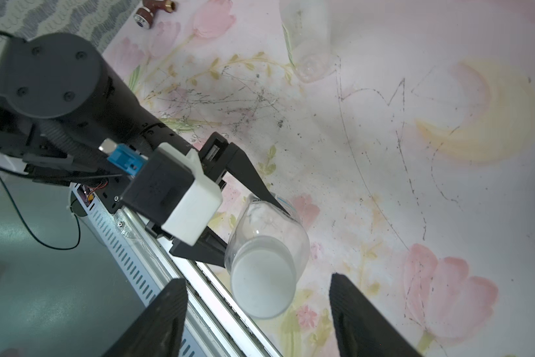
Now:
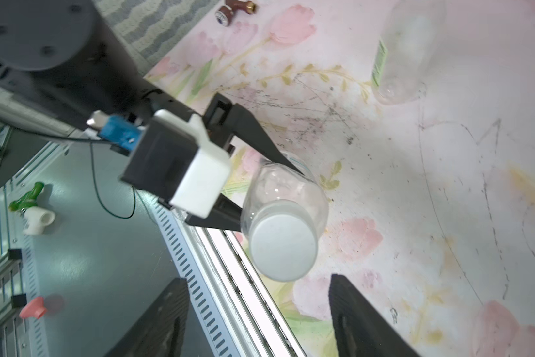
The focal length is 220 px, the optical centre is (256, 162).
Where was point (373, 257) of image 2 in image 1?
[314, 229]
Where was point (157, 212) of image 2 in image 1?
[105, 235]
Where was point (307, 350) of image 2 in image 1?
[267, 332]
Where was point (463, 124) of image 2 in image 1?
[374, 89]
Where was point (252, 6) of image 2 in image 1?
[171, 4]
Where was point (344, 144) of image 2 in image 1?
[275, 128]
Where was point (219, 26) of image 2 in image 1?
[141, 30]
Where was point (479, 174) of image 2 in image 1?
[393, 132]
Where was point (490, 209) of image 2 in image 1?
[405, 162]
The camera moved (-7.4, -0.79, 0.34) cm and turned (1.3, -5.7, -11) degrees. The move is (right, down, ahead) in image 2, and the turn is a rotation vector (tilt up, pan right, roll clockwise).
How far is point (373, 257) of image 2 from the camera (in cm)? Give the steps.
Match in image 1: (314, 229)
Lens distortion: small, but non-square pixels can throw off triangulation
Depth ≈ 33.6 cm
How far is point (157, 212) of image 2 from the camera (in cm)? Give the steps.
Match in image 1: (105, 235)
Lens distortion: small
With the camera's turn undone = (105, 235) rotated by (-1.3, 5.7, 11) degrees = (124, 209)
Shift in x = 124 − 157 = -33 px
Pixels from centre = 124 − 256 = -132 px
Depth = (focal length × move right − pixels from centre × move ahead) / shift = (220 × (-7.4) − (-132) × 0.34) / (-33) = (-1628 − (-44.88)) / (-33) = -1583.12 / (-33) = 48.0 cm
